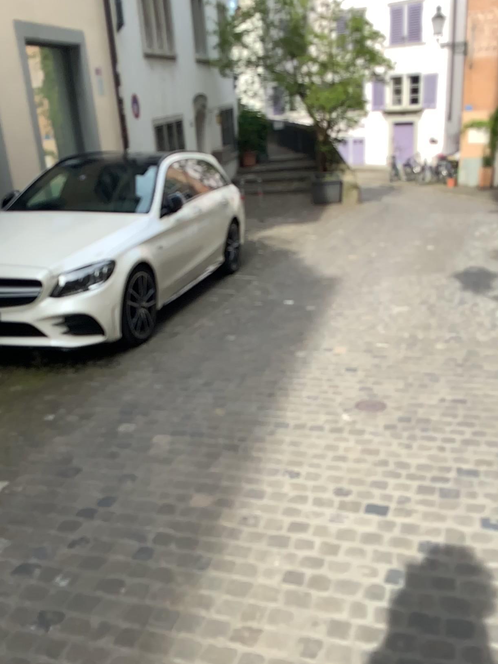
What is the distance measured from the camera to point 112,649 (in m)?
2.03

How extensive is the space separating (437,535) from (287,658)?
848 mm

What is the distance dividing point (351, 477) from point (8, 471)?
169 centimetres

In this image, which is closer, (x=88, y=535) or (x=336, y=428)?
(x=88, y=535)

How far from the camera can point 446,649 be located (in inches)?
77.1

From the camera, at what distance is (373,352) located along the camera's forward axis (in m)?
4.66

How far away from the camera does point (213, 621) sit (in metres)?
2.12

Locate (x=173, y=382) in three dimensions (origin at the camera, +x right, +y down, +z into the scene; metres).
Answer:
(-0.50, 0.34, 4.28)

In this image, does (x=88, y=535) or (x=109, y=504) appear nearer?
(x=88, y=535)

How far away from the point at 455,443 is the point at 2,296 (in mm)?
3141

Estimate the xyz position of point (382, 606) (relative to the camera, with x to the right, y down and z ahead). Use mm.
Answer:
(440, 907, 2156)

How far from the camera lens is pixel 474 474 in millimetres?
2937

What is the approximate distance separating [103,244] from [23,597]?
10.1 feet

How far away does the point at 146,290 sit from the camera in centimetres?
496

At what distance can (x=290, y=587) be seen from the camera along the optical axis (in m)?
2.26

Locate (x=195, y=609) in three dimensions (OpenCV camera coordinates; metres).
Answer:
(-0.18, 0.94, 2.19)

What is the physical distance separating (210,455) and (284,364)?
1.38 metres

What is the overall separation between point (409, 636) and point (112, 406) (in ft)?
7.87

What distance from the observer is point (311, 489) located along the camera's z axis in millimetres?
2883

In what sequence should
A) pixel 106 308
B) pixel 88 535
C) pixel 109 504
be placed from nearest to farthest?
pixel 88 535 → pixel 109 504 → pixel 106 308

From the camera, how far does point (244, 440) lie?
11.2 feet

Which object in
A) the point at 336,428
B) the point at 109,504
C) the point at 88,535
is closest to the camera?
the point at 88,535
